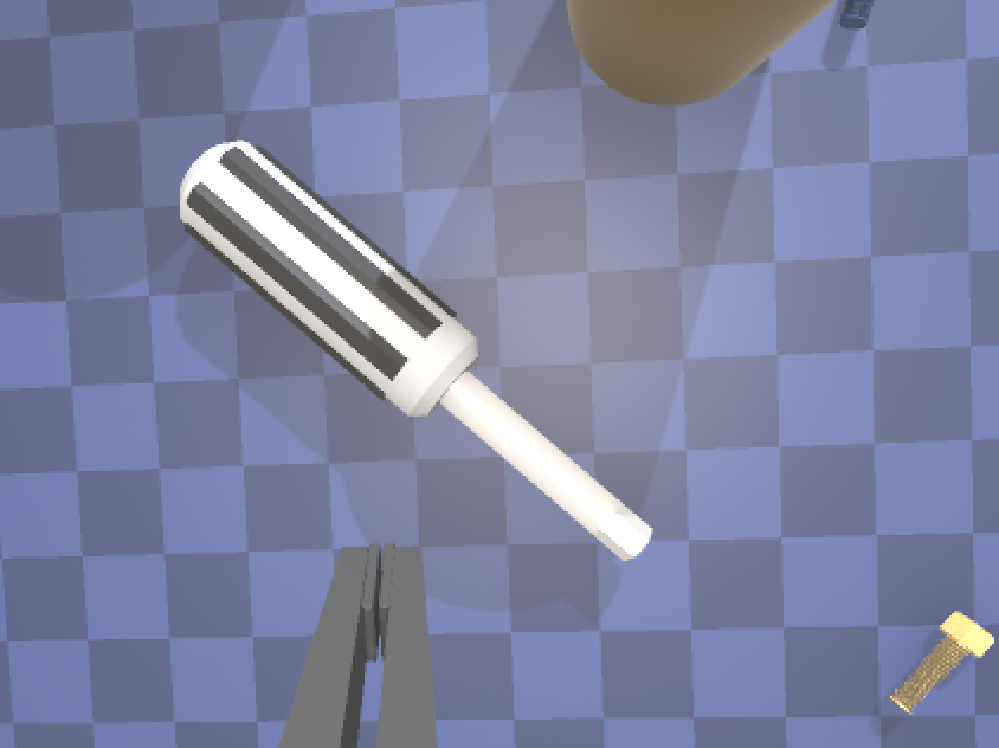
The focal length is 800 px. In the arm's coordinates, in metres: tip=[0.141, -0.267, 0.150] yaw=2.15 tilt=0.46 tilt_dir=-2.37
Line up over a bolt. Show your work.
Bolt: at (943, 659)
Going straight down, the gripper lands at: (435, 501)
Error right in the image ≈ 0.115 m
Error up in the image ≈ -0.034 m
Image right, in the arm's axes = (cos(yaw), sin(yaw)) = (cos(2.15), sin(2.15)) = (-0.547, 0.837)
Image up, in the arm's axes = (-sin(yaw), cos(yaw)) = (-0.837, -0.547)
Move = error right × image right + error up × image up = 0.115 × (-0.547, 0.837) + (-0.034) × (-0.837, -0.547) = (-0.034, 0.115) m
New position = tip + move = (0.141, -0.267) + (-0.034, 0.115) = (0.107, -0.152) m
Distance to move = √((-0.034)² + 0.115²) = 0.120 m
Already lined up (within 0.02 m)? 0.120 ≥ 0.02, so no
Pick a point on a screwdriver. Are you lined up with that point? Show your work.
Screwdriver: at (375, 318)
Going straight down, the gripper lands at: (435, 501)
Error right in the image ≈ -0.010 m
Error up in the image ≈ 0.041 m
Image right, in the arm's axes = (cos(yaw), sin(yaw)) = (cos(2.15), sin(2.15)) = (-0.547, 0.837)
Image up, in the arm's axes = (-sin(yaw), cos(yaw)) = (-0.837, -0.547)
Move = error right × image right + error up × image up = -0.010 × (-0.547, 0.837) + 0.041 × (-0.837, -0.547) = (-0.029, -0.031) m
New position = tip + move = (0.141, -0.267) + (-0.029, -0.031) = (0.112, -0.298) m
Distance to move = √((-0.029)² + (-0.031)²) = 0.042 m
Lined up (within 0.02 m)? 0.042 ≥ 0.02, so no
